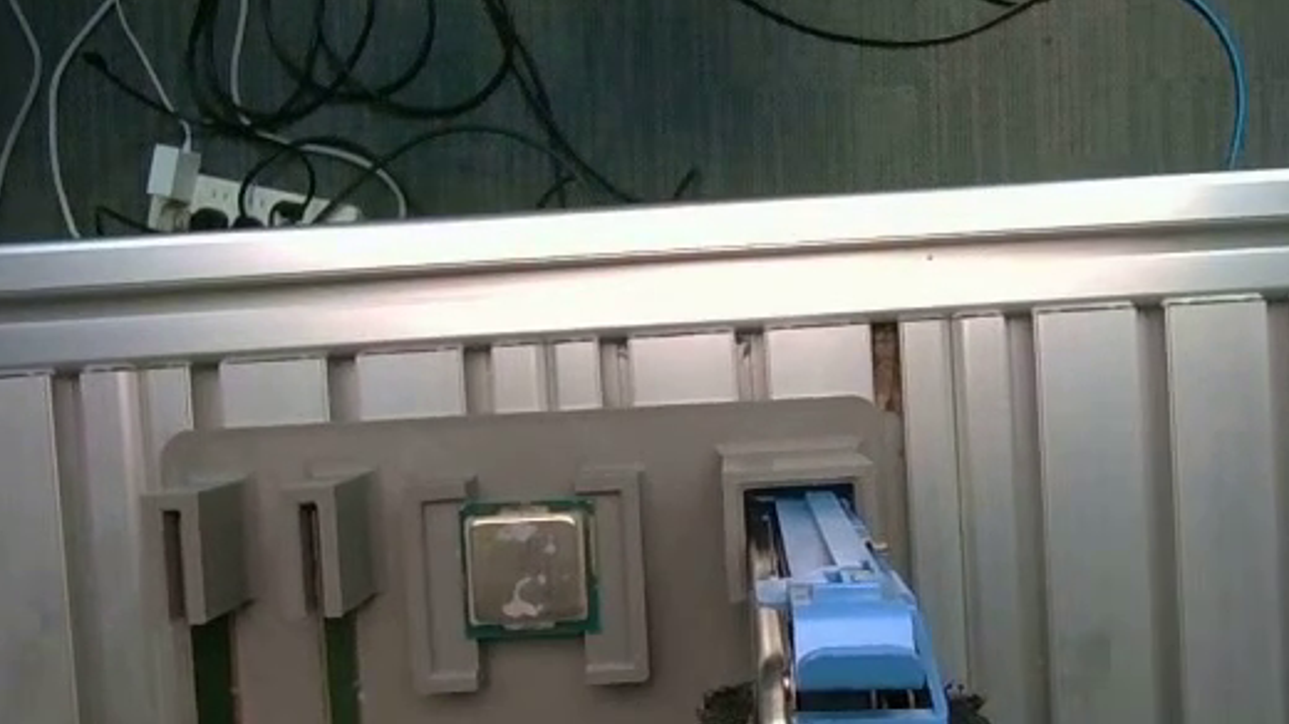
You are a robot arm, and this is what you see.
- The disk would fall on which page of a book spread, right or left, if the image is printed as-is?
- Right.
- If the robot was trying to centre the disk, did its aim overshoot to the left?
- Yes.
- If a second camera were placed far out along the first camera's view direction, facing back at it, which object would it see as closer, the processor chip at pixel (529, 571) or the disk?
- The processor chip.
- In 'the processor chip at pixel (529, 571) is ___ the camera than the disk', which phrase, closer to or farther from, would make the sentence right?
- Farther from.
